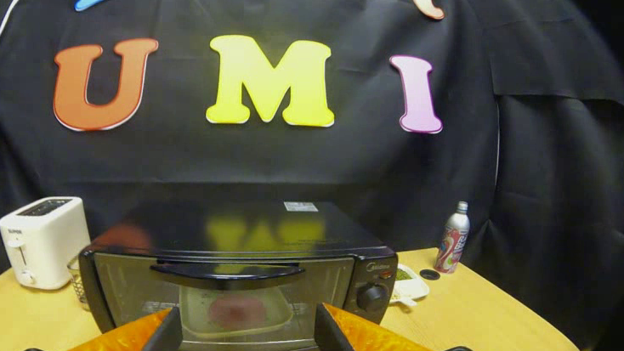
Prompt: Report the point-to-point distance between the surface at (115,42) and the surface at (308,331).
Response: Roughly 0.812m in a straight line.

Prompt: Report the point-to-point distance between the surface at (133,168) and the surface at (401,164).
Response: Roughly 0.704m in a straight line.

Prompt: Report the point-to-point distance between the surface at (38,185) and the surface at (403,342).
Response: Roughly 0.797m in a straight line.

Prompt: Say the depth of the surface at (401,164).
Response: 0.754m, roughly.

